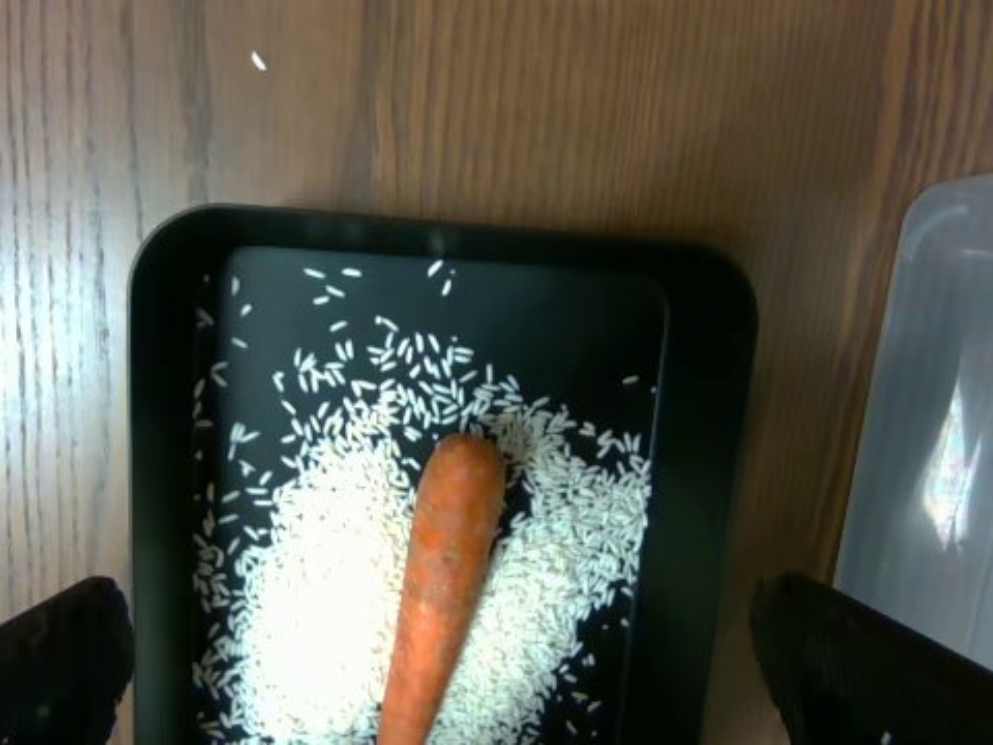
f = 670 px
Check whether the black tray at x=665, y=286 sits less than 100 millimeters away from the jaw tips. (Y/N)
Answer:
N
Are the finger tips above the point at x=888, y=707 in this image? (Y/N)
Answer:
Y
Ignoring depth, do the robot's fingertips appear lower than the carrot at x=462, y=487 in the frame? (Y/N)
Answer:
Y
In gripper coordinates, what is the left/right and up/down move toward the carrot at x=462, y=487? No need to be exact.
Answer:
8 millimeters right, then 57 millimeters down
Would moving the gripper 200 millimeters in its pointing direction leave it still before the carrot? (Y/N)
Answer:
N
